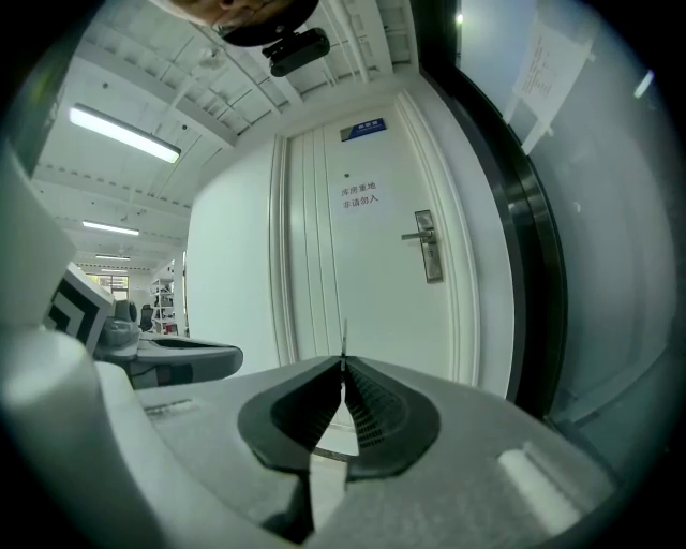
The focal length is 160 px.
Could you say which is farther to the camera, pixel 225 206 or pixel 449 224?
pixel 225 206

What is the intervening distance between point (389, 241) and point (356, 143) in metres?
0.649

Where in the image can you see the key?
(344, 338)

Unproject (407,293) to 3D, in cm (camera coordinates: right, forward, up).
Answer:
(28.1, 68.0, -7.9)

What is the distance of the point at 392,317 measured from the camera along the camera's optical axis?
2.279 feet

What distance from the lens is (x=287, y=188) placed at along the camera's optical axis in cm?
93.2

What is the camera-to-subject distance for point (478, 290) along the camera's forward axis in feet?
1.791

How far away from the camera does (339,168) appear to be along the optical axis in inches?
32.54

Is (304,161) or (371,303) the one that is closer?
(371,303)

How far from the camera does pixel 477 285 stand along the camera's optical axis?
544 millimetres

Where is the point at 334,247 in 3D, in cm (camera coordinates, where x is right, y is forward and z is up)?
(-4.5, 80.7, 14.2)

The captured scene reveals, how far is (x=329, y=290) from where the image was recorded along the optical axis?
2.636ft

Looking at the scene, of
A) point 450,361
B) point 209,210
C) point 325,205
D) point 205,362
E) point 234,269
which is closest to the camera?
point 205,362

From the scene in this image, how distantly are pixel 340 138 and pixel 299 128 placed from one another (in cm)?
38.6

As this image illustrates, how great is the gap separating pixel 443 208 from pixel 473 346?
0.603 metres

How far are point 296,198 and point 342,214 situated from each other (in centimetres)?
33.9

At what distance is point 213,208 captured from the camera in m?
1.199

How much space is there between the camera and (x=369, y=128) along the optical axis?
0.776 metres
